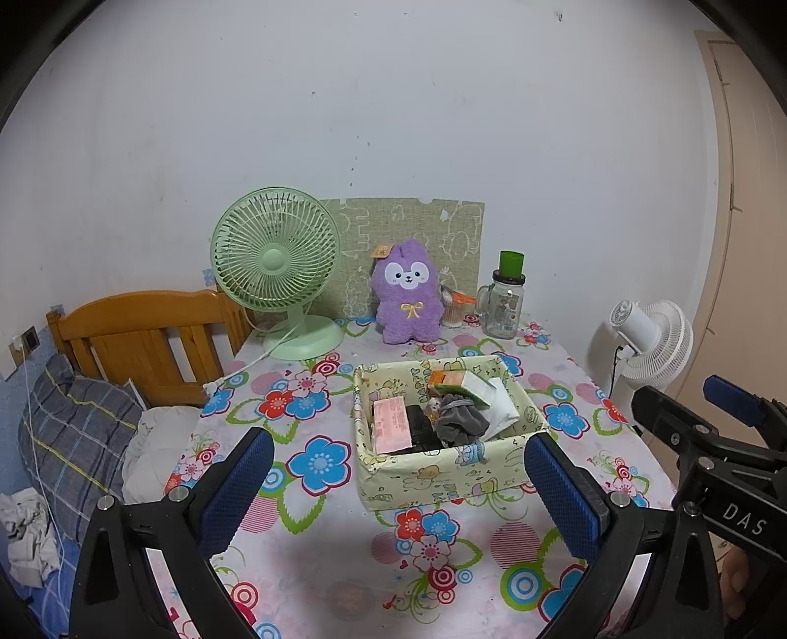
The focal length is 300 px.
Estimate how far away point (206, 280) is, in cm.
64.1
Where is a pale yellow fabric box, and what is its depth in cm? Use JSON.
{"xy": [433, 479], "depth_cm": 26.9}
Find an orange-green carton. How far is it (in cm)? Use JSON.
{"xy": [447, 380], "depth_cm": 34.9}
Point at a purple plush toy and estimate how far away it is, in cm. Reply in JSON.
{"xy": [408, 300], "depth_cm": 60.1}
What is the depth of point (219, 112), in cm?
44.3
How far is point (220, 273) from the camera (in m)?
0.431
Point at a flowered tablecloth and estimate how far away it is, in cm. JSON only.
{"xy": [344, 555], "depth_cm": 25.0}
